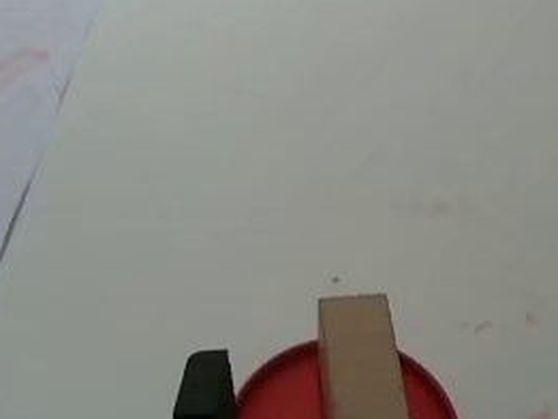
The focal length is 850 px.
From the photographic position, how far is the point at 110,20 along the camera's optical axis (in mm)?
363

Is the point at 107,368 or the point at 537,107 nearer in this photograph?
the point at 107,368

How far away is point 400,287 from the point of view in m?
0.269

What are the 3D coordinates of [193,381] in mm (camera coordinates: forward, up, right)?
(171, -33, -16)

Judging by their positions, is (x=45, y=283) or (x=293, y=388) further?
(x=45, y=283)

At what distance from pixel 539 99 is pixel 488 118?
0.027 metres

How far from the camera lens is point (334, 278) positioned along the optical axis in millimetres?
272

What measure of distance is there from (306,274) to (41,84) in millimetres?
137

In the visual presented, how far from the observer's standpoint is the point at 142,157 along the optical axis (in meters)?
0.311

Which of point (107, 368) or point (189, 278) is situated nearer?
point (107, 368)

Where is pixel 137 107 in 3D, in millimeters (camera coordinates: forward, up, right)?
(330, 39, -53)

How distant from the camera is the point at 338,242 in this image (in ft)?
0.928

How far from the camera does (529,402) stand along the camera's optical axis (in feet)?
0.791

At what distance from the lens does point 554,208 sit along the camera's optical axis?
0.292 meters

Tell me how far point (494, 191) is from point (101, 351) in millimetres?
143

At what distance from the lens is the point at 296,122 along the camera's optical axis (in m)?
0.325

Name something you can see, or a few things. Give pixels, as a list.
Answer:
- stamp (364, 398)

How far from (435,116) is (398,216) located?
5.7 centimetres
